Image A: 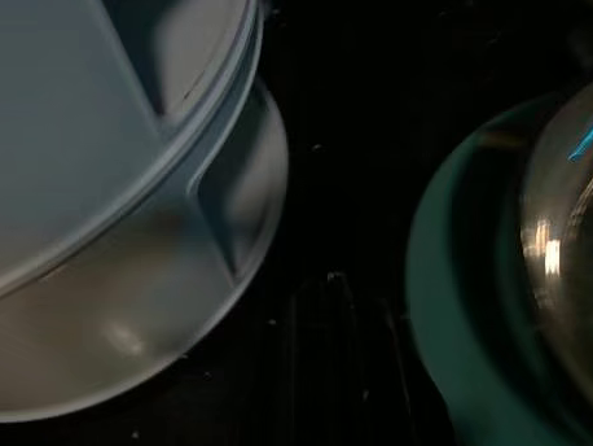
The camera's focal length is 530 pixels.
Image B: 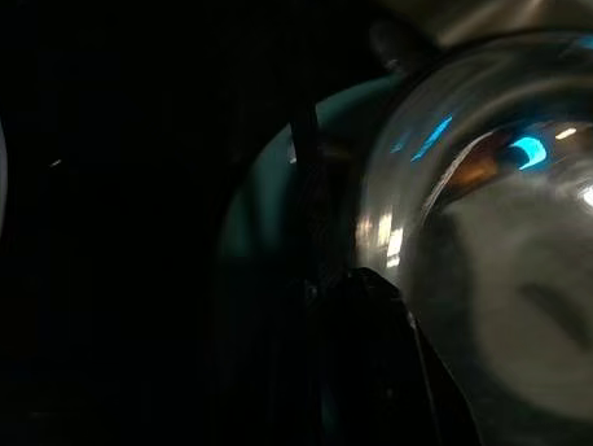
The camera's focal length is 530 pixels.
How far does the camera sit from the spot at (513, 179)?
16.1 centimetres.
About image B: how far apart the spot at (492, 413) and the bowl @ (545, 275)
4.7 centimetres.
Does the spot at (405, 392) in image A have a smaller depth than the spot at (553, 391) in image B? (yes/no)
Yes.
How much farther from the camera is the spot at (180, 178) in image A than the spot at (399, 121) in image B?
2.1 centimetres.
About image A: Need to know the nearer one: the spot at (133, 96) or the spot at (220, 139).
The spot at (133, 96).
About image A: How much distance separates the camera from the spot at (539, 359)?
17.6 centimetres.
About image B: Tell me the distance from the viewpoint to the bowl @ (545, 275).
16.2 centimetres.
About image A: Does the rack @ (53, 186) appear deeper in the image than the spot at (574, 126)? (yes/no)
No.
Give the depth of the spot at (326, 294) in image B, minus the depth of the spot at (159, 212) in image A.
-5.6 centimetres.
